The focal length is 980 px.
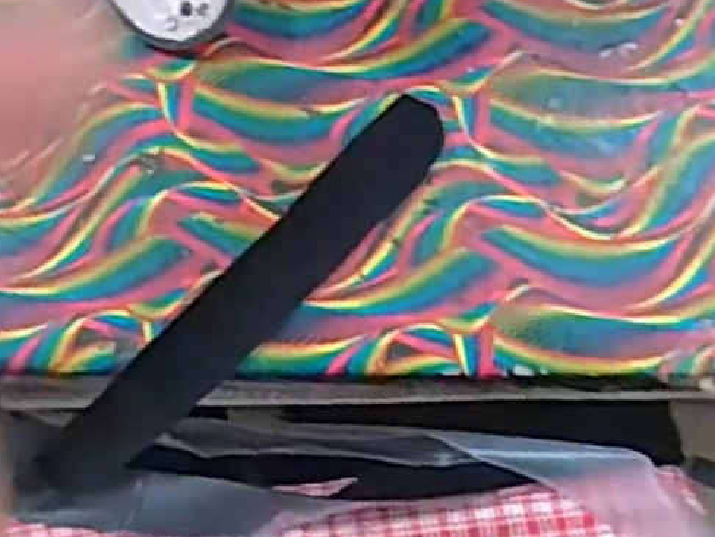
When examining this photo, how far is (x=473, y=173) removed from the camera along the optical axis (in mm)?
331

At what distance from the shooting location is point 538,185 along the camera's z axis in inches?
13.08

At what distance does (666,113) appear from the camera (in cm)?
33.9

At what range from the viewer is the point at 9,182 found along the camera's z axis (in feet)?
1.050

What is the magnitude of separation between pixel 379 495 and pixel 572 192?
13.7 centimetres

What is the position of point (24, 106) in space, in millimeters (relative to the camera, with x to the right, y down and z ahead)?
(-113, -55, 327)

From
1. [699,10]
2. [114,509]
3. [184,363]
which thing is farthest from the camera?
[114,509]

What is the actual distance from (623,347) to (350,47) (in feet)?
0.443

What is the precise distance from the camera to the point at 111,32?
0.332m

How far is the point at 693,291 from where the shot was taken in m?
0.327

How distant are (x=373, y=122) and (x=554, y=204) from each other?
66 millimetres

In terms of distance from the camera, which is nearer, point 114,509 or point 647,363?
point 647,363

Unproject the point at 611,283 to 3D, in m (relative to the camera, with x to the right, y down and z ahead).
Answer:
(0.082, 0.005, 0.326)

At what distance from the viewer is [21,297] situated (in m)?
0.315

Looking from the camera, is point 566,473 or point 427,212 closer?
point 427,212

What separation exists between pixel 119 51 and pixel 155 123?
0.094 feet

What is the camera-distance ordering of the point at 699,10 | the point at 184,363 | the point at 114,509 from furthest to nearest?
the point at 114,509 > the point at 699,10 > the point at 184,363

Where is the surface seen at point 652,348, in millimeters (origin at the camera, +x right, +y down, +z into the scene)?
(94, 26, 324)

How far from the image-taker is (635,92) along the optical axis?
340 mm

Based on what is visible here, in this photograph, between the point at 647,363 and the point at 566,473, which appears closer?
the point at 647,363

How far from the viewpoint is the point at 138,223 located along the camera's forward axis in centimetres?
32.2

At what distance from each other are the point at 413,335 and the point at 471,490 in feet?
0.270

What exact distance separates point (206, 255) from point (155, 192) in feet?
0.093
